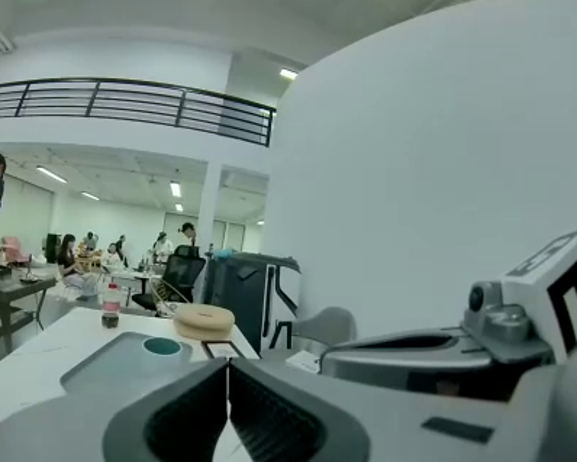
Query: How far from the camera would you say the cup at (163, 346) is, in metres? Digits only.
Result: 0.37
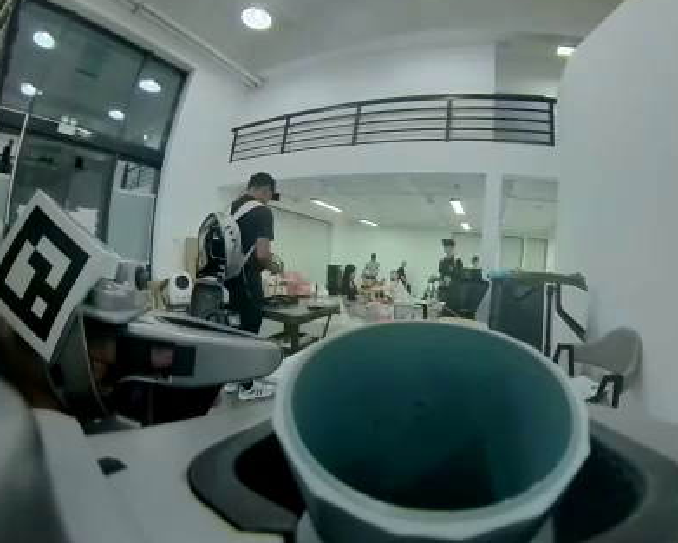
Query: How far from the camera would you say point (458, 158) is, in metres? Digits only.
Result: 3.13
